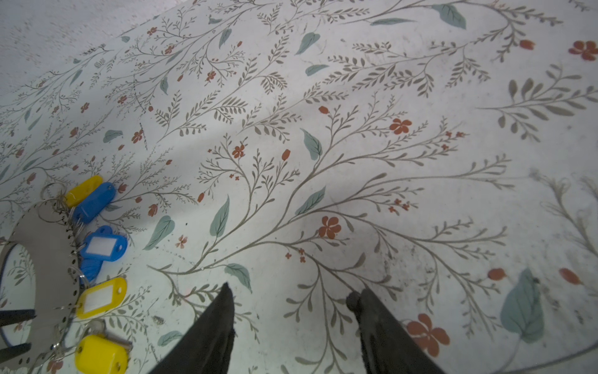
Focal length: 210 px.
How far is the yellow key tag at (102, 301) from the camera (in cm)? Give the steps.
Actual size ≈ 2.5 cm
Edges: (96, 285), (106, 311)
Apparent size = √((106 - 96)² + (311 - 285)²) = 28 px
Distance from the camera = focal length · actual size / apparent size = 210 · 2.5 / 28 = 18.8 cm
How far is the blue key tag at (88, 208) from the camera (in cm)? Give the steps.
Actual size ≈ 5.5 cm
Edges: (73, 223), (113, 185)
Apparent size = √((113 - 73)² + (223 - 185)²) = 55 px
Distance from the camera = focal length · actual size / apparent size = 210 · 5.5 / 55 = 21.0 cm
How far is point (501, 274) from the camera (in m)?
0.11
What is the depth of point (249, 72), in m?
0.23
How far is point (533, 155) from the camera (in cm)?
13.0
